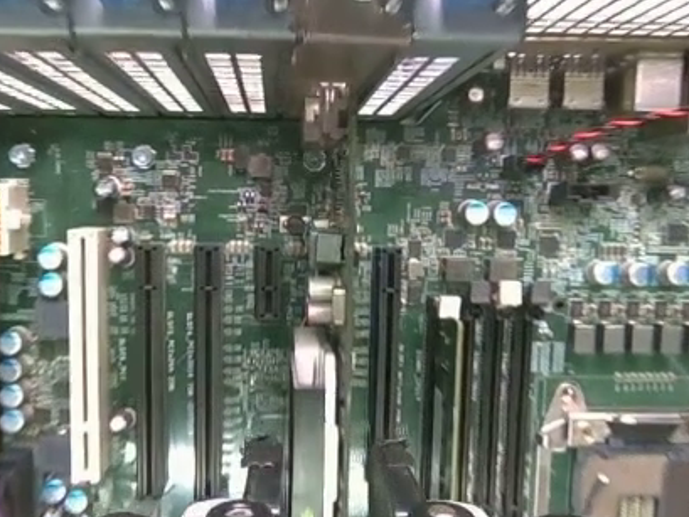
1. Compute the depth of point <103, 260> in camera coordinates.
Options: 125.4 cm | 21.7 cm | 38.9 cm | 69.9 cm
21.7 cm
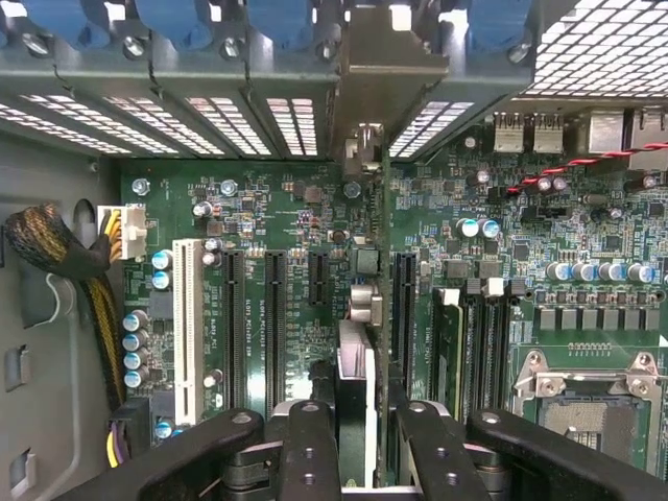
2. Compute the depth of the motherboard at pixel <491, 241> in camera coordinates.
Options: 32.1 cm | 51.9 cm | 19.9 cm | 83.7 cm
19.9 cm
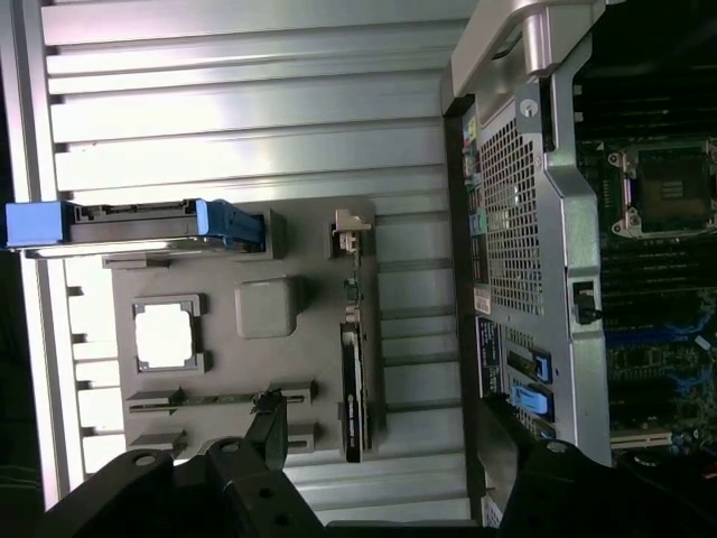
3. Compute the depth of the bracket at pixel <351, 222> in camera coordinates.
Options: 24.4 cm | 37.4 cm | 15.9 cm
24.4 cm
